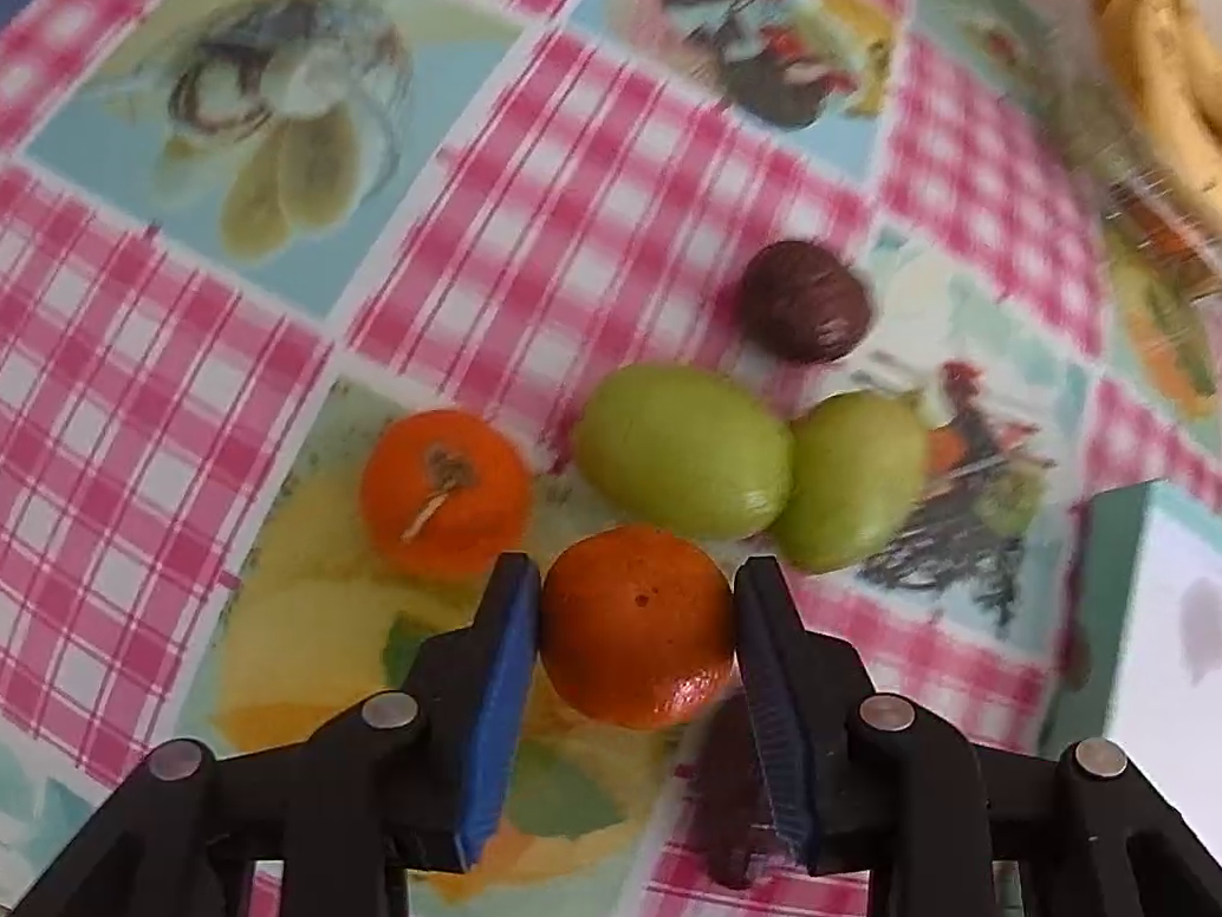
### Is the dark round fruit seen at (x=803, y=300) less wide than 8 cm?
yes

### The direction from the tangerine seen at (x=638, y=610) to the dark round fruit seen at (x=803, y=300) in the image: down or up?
up

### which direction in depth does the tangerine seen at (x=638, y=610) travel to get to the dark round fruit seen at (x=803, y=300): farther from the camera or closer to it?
farther

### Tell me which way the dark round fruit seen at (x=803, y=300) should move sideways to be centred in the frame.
left

